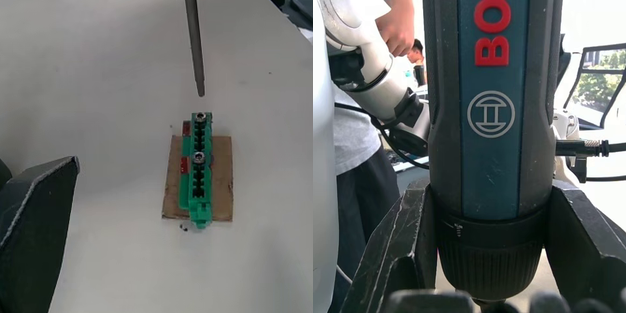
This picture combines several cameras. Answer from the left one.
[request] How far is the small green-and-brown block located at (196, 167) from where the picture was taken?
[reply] 14.4 centimetres
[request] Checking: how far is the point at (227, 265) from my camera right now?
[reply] 13.5 centimetres
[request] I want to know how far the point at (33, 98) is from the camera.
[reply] 19.7 centimetres
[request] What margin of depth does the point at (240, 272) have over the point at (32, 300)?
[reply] 6.2 centimetres
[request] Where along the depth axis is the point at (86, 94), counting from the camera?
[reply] 19.4 centimetres
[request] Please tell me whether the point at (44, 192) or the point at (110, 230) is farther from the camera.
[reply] The point at (110, 230)
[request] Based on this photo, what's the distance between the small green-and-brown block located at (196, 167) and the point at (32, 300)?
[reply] 8.6 centimetres
